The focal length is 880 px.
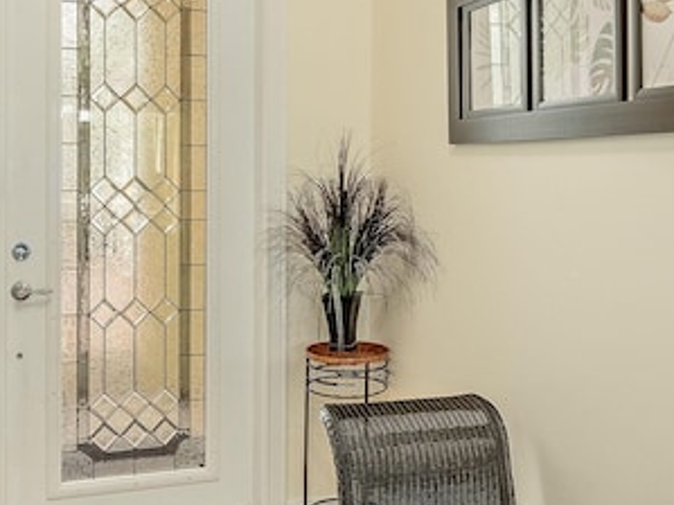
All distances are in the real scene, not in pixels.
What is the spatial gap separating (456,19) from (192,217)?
3.86ft

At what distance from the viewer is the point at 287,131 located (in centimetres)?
310

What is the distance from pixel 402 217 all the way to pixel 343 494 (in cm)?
115

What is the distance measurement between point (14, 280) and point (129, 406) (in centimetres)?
59

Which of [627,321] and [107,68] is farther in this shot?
[107,68]

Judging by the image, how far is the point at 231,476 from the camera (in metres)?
3.25

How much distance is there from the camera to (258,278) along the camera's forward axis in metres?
3.17

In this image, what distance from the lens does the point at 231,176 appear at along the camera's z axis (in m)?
3.14

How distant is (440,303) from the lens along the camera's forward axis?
8.96 ft

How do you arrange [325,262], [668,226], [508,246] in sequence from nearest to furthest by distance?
[668,226] < [508,246] < [325,262]

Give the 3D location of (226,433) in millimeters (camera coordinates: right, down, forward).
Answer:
(-394, 644, 3225)

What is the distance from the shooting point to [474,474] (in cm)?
214

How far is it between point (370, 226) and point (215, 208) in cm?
59

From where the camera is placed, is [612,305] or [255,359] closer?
[612,305]

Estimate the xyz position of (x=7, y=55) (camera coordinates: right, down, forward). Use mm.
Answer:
(-1055, -634, 2809)

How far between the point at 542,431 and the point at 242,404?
1.32m

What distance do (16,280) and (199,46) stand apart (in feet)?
3.29

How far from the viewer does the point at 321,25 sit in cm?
313

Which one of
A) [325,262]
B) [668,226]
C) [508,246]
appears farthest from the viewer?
[325,262]

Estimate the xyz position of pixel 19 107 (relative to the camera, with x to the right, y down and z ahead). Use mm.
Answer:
(-1033, -474, 2858)

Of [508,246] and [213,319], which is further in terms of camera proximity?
[213,319]

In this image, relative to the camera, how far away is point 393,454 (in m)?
2.08

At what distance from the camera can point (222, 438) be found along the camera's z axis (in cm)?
322
